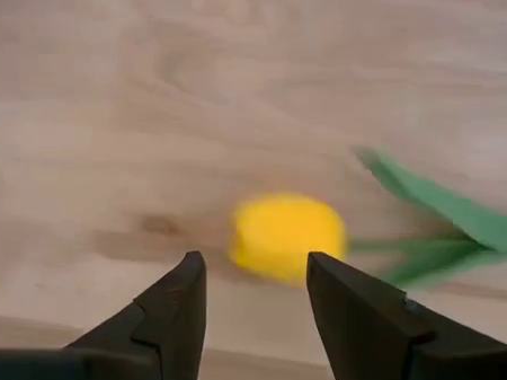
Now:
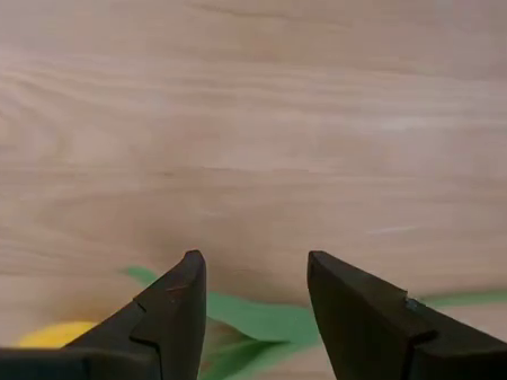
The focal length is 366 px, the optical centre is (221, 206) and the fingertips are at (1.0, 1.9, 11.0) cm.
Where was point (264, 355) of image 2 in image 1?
[467, 260]
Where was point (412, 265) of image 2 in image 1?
out of view
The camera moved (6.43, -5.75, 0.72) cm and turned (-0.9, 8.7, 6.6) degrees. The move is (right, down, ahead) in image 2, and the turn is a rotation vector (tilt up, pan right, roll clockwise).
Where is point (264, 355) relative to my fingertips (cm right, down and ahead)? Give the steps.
Match in image 1: (467, 260)
Lens distortion: small
Without the rotation = (467, 260) rotated by (0.9, -8.7, -6.6) degrees = (397, 227)
Disparity in x = 397 - 264 = 133 px
Pixels from centre = 397 - 221 = 176 px
Depth = (focal length * move right - pixels from centre * move ahead) / disparity = (366 * 6.43 - 176 * 0.72) / 133 = (2353.38 - 126.72) / 133 = 2226.66 / 133 = 16.7 cm
Right of the camera = (x - centre x) * depth / focal length = (264 - 221) * 16.7 / 366 = 2.0 cm
Down from the camera = (y - centre y) * depth / focal length = (355 - 206) * 16.7 / 366 = 6.8 cm
From the fingertips = (right, down, depth) - fingertips = (2.0, 6.8, 16.7) - (1.0, 1.9, 11.0) = (1.0, 4.9, 5.7) cm
Between the fingers? no
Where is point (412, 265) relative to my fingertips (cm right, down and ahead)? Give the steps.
Match in image 1: out of view, so can't triangulate
Depth by eye: about 17.3 cm
Right of the camera = (x - centre x) * depth / focal length = (412 - 221) * 17.3 / 366 = 9.0 cm
Down from the camera = (y - centre y) * depth / focal length = (265 - 206) * 17.3 / 366 = 2.8 cm
From the fingertips = (right, down, depth) - fingertips = (9.0, 2.8, 17.3) - (1.0, 1.9, 11.0) = (8.0, 0.9, 6.3) cm
Between the fingers? no
